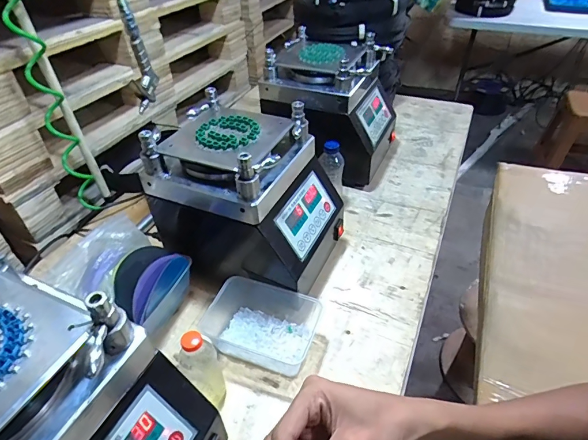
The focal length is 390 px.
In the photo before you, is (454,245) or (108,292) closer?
(108,292)

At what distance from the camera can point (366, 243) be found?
0.826m

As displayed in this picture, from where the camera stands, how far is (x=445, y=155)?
3.480 feet

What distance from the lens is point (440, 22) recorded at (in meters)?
2.397

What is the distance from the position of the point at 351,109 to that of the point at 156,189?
17.56 inches

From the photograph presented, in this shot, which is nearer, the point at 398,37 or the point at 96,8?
the point at 96,8

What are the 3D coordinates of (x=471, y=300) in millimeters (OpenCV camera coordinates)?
(563, 256, 1242)

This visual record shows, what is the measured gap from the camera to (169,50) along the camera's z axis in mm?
1179

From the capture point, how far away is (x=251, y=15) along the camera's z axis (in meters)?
1.480

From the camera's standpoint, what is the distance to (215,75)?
138.3 centimetres

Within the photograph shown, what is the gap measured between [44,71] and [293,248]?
619 mm

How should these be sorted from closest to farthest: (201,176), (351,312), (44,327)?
(44,327), (201,176), (351,312)

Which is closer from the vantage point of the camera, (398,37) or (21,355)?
(21,355)

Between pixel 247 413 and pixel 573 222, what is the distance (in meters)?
0.998

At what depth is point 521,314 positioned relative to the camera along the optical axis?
2.791 ft

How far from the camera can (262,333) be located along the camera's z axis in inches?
25.84

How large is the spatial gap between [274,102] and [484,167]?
2.064 meters

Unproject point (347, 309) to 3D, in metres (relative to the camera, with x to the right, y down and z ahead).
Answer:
(0.097, 0.161, 0.704)

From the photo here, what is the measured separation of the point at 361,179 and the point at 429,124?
401mm

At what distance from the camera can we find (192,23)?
1.368 meters

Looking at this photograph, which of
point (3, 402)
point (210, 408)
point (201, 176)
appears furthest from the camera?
point (201, 176)

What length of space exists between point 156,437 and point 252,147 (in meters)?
0.405

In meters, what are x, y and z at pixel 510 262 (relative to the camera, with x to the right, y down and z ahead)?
(0.532, 0.106, 0.965)
